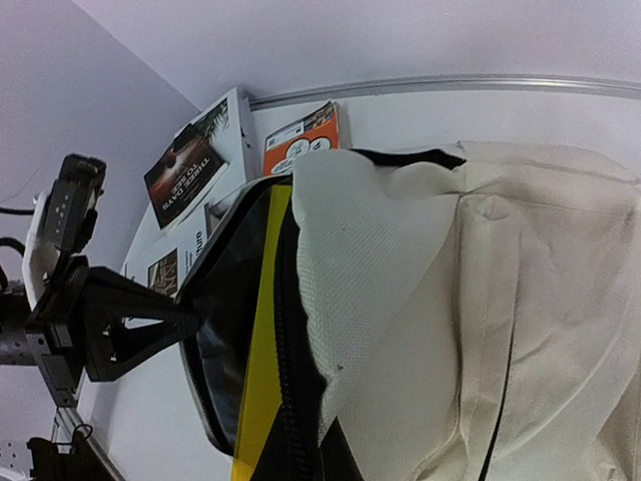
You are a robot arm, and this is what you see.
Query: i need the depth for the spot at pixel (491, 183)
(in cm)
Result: It's about 29 centimetres away.
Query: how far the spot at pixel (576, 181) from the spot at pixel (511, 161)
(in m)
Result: About 0.07 metres.
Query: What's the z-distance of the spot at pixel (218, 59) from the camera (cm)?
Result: Maybe 57 centimetres.
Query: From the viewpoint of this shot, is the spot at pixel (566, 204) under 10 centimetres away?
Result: No
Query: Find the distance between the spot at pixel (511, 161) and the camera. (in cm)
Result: 28 centimetres from the camera.
